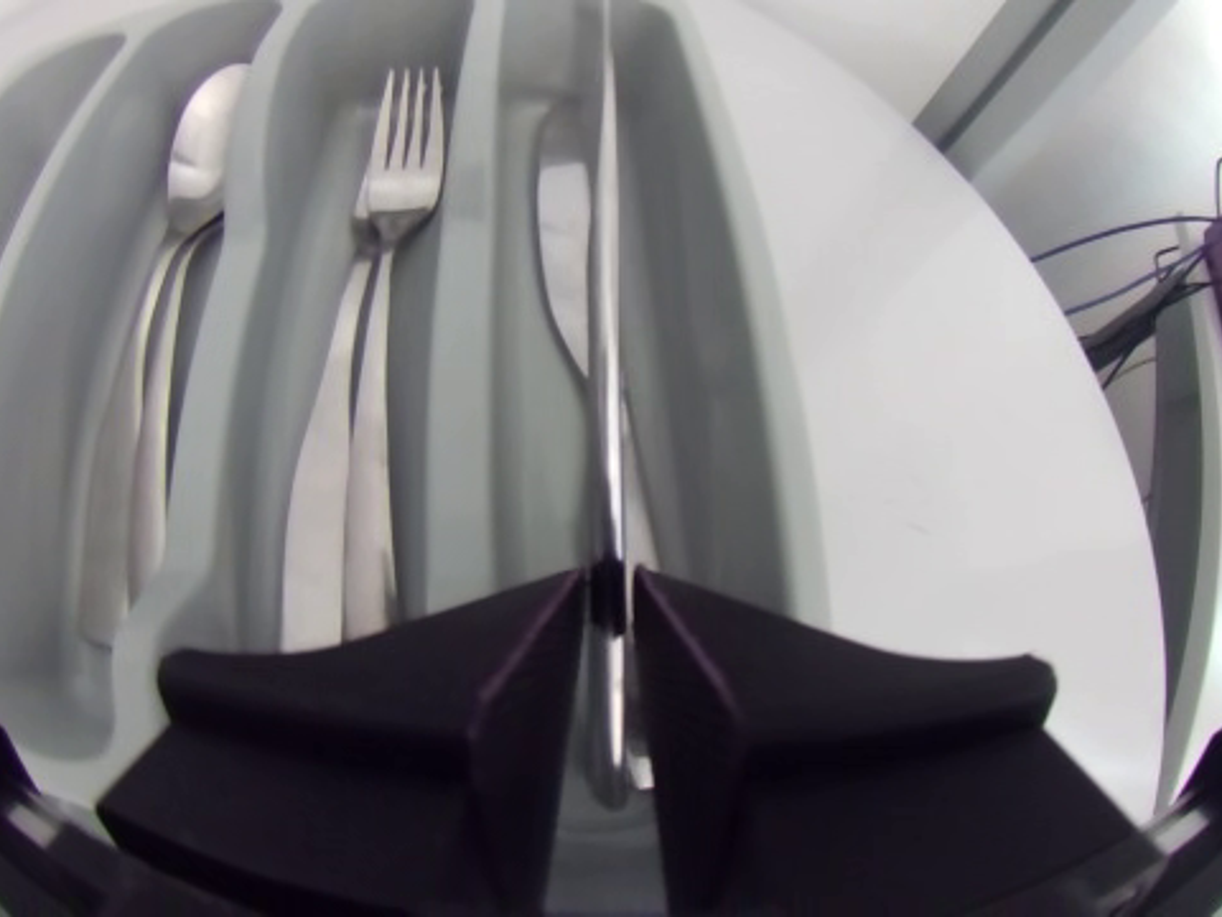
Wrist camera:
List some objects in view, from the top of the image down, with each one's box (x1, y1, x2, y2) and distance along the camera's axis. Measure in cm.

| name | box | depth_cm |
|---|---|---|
| silver spoon | [76, 64, 247, 644] | 11.6 |
| silver fork | [344, 69, 446, 639] | 16.2 |

